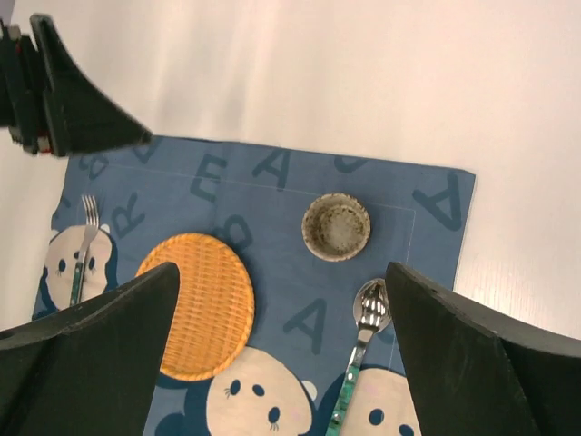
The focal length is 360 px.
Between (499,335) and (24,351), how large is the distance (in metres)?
0.094

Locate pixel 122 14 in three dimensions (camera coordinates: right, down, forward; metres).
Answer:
(-0.270, -0.330, 0.564)

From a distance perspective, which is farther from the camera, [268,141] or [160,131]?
[160,131]

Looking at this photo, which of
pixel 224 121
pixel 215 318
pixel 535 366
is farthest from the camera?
pixel 224 121

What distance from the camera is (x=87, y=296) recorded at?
51.1 cm

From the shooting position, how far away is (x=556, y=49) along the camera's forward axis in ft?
1.196

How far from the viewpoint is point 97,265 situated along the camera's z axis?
51.2 centimetres

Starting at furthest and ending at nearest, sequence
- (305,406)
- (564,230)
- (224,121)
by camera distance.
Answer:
1. (224,121)
2. (305,406)
3. (564,230)

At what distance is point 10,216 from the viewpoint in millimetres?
585

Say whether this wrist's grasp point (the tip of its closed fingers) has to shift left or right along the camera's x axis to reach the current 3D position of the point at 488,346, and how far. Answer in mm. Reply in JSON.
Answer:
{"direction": "right", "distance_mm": 46}

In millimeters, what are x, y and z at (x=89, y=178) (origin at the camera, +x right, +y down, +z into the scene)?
(-308, -65, 541)

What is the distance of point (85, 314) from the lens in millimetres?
89

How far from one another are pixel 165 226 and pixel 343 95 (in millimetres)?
288

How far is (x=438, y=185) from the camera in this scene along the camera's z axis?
38.3cm

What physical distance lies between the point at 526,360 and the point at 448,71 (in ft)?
1.334

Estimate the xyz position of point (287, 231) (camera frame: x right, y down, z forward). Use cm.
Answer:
(-0.4, 1.2, 42.9)

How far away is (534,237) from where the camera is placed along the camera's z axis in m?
0.350

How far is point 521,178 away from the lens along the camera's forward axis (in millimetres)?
360

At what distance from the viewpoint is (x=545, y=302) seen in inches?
13.38

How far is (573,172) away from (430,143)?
0.137m

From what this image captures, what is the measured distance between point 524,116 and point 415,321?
0.350m

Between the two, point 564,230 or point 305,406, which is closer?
point 564,230

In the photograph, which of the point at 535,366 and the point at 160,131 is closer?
the point at 535,366

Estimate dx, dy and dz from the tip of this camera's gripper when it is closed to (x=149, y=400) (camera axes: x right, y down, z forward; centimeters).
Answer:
(-4.4, 4.0, -3.0)

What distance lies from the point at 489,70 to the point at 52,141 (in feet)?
1.411

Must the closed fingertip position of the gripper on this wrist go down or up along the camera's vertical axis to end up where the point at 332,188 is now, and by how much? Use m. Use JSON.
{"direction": "up", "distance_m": 0.058}

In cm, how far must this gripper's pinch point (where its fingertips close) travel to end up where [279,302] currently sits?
28.1
